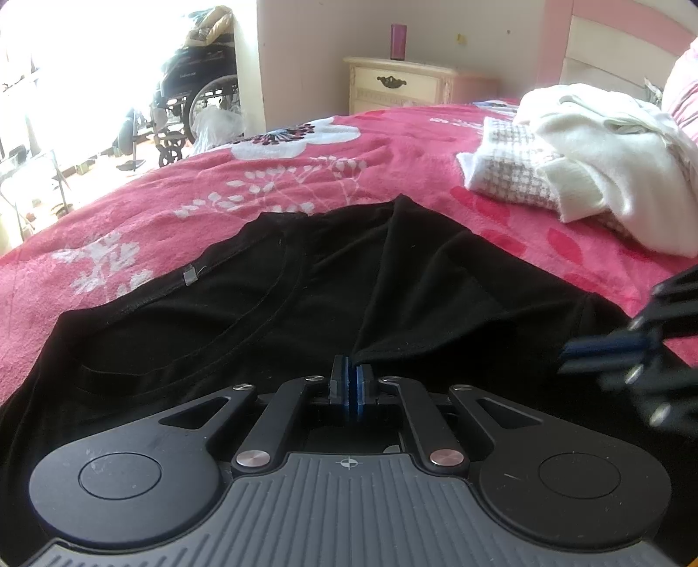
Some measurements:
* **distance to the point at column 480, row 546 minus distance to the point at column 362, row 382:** -2.8 inches.
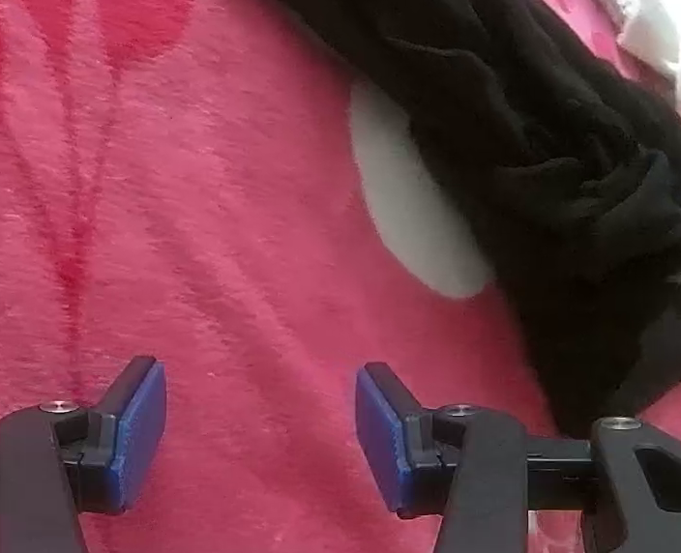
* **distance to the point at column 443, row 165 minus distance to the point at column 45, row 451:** 7.5 inches.
